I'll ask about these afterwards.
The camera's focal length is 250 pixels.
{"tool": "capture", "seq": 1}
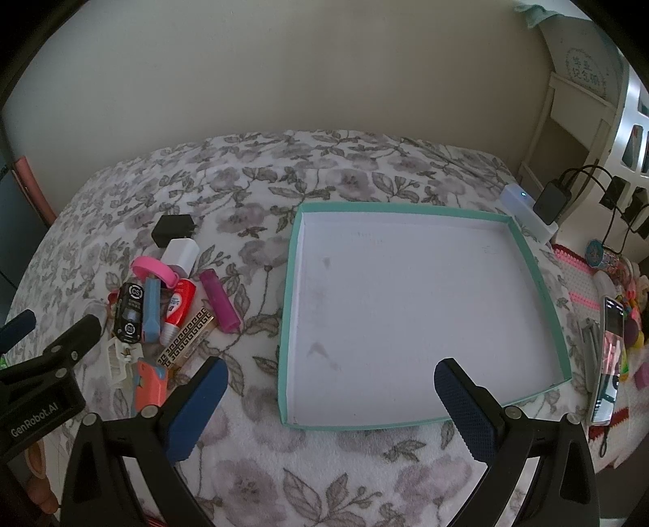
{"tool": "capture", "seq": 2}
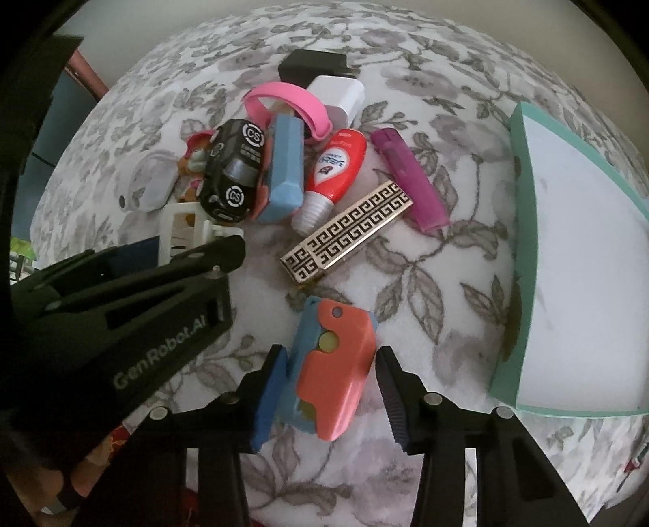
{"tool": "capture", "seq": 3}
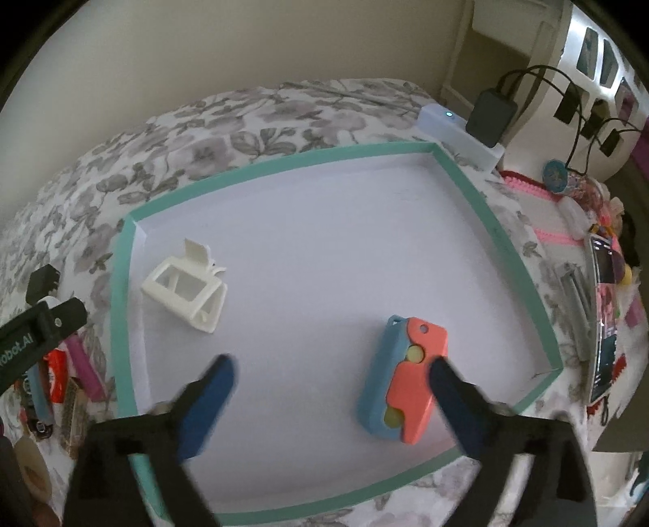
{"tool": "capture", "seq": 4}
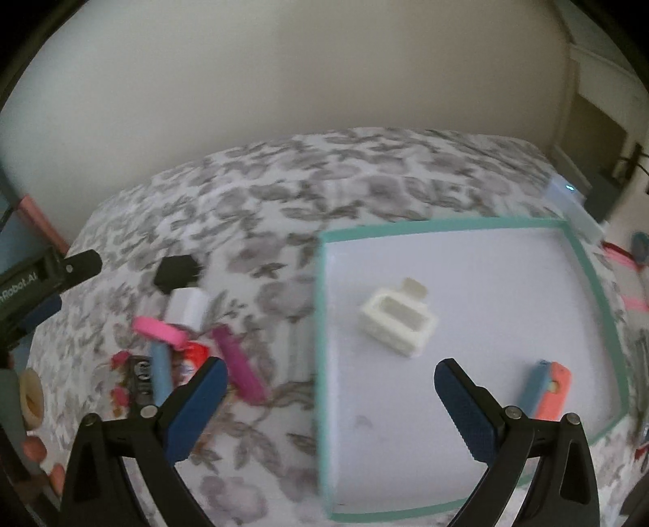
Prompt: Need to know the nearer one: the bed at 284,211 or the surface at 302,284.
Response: surface at 302,284

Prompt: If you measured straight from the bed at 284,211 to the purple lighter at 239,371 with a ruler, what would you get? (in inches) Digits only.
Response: 7.6

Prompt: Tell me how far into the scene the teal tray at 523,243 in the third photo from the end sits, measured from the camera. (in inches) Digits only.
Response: 4.7

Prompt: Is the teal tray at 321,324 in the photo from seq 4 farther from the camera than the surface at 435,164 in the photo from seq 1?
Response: No

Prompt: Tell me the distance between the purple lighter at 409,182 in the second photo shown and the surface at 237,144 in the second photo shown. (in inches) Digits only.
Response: 4.0

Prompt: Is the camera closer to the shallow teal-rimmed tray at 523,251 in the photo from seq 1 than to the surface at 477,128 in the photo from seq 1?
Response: Yes

